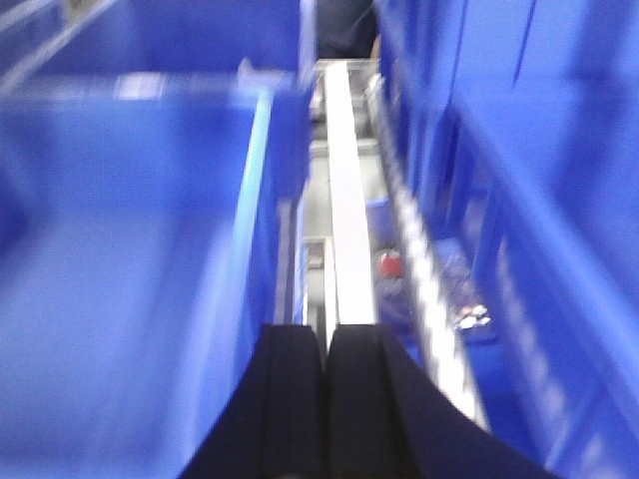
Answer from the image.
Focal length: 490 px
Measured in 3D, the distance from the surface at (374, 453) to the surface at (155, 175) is 523 mm.
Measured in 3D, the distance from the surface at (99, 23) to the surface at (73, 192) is 344 mm.
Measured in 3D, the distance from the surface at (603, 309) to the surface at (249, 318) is 221 mm.
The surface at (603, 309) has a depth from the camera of 255 mm.
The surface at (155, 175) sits 556 mm from the camera.
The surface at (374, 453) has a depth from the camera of 78 mm.
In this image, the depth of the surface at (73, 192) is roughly 569 mm.
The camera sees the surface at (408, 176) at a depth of 652 mm.
